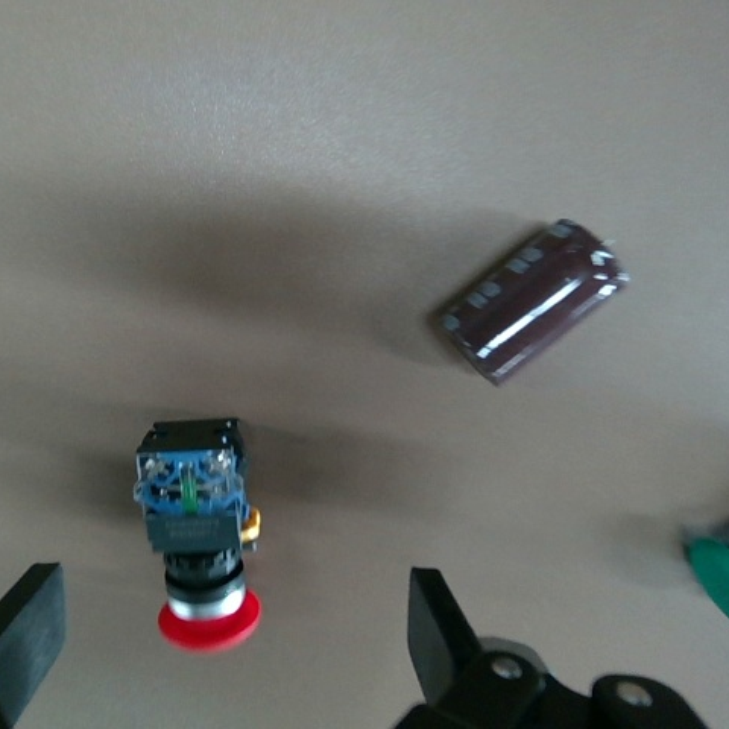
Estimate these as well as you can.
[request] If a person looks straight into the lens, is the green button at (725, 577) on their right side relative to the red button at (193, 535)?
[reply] no
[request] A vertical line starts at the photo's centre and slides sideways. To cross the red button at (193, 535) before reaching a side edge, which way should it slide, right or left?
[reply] left
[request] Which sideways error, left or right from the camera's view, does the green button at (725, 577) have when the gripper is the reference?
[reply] right
